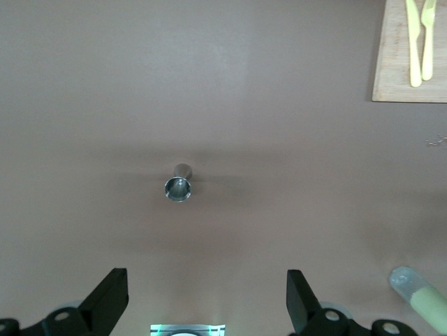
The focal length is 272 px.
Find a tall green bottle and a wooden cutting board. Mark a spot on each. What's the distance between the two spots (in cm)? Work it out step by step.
Tall green bottle: pixel (421, 297), depth: about 63.4 cm
Wooden cutting board: pixel (394, 78), depth: about 56.0 cm
Offset across the image: about 50.5 cm
Depth offset = 63.4 - 56.0 = 7.4 cm
Straight-line distance = sqrt(offset across the image^2 + depth offset^2) = sqrt(50.5^2 + 7.4^2) = 51.0 cm
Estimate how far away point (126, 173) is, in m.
0.59
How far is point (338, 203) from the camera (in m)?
0.65
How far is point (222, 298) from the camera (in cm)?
70.2
